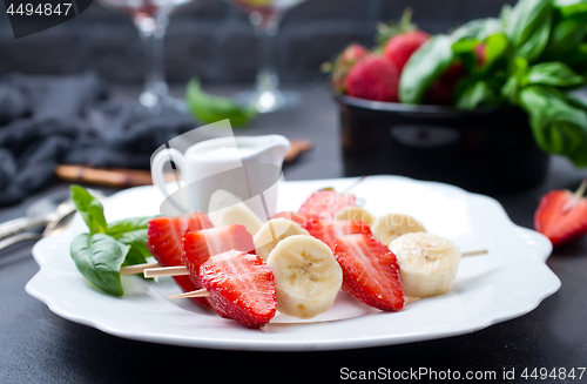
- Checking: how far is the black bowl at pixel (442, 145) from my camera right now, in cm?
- I'd say 57.6 centimetres.
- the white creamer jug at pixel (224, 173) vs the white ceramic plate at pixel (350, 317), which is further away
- I'd go with the white creamer jug.
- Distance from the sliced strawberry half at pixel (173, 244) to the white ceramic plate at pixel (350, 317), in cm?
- They're about 9.1 centimetres apart.
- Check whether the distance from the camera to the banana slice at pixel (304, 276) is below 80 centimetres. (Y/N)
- Y.
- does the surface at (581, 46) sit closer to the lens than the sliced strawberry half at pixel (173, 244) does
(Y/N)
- N.
